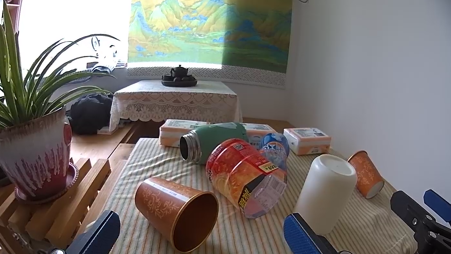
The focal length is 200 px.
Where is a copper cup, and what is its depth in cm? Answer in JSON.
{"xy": [173, 219], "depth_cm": 18.0}
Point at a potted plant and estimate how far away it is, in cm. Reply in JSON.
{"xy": [45, 158], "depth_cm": 23.5}
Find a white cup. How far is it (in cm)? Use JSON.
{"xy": [329, 183], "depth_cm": 20.5}
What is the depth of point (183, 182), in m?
0.337
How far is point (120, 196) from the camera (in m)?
0.286
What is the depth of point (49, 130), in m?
0.233
